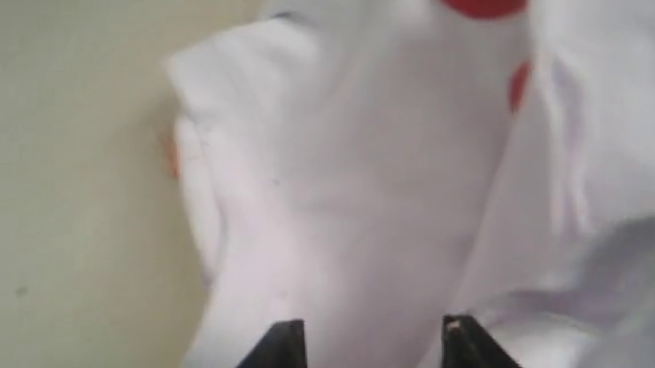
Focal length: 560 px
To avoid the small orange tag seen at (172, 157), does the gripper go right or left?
right
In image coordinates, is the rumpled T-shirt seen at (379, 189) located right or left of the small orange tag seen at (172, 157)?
right
